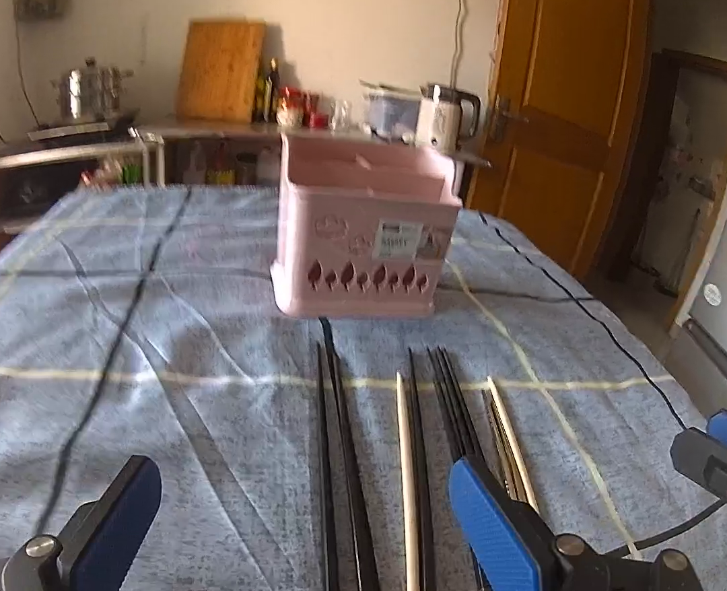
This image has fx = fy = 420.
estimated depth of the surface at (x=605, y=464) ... 0.25 metres.
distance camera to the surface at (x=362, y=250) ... 0.34 metres.
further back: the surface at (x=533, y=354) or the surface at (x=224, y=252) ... The surface at (x=224, y=252).
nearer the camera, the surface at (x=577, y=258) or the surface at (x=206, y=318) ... The surface at (x=206, y=318).
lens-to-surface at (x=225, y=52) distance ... 1.37 metres.
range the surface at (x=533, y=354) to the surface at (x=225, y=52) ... 1.60 metres.
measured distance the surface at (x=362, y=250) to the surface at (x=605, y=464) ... 0.26 metres.
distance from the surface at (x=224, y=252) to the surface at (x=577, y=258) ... 1.86 metres.
